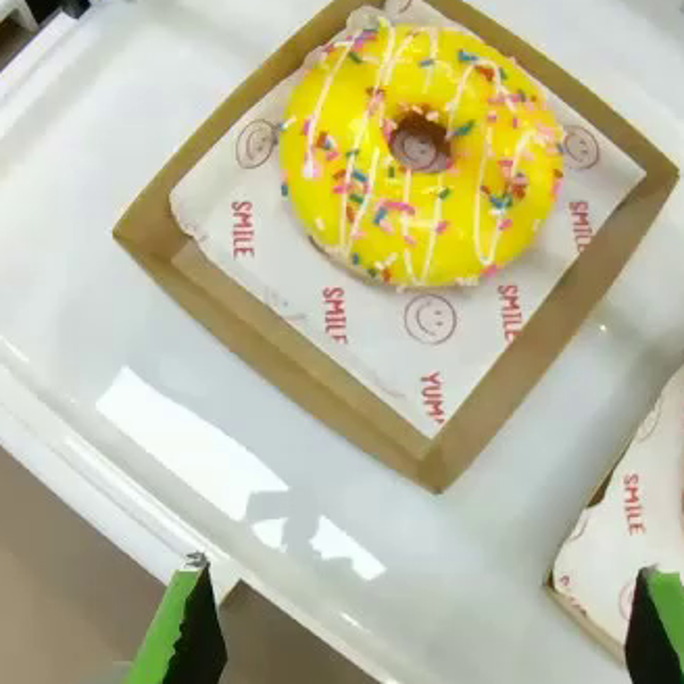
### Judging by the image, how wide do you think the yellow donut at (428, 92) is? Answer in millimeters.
Around 91 millimeters, I'd say.

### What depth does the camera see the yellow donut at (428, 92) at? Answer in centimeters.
Somewhere near 23.3 centimeters.

